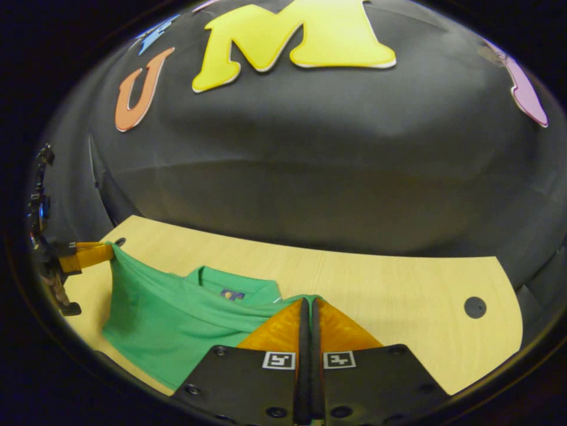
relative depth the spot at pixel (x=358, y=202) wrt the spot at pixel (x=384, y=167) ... 5 cm
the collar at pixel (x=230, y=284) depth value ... 28 cm
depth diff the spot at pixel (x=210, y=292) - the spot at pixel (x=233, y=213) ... -14 cm
